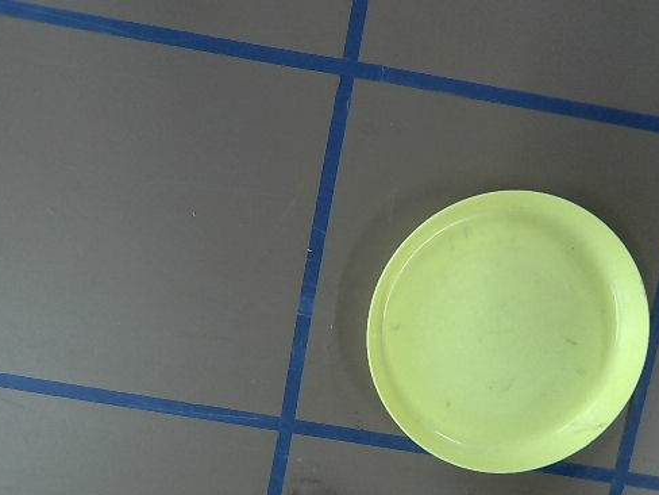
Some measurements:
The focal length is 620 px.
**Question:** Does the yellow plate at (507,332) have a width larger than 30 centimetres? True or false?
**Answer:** false

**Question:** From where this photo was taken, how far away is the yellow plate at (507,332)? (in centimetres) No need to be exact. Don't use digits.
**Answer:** forty-one centimetres

